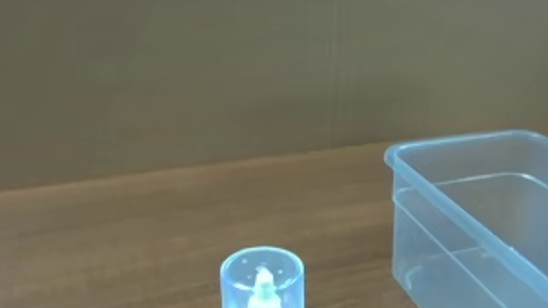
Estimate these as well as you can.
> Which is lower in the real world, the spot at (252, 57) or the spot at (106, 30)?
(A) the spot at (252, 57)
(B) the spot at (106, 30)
A
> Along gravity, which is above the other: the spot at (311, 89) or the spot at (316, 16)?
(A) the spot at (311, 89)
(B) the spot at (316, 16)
B
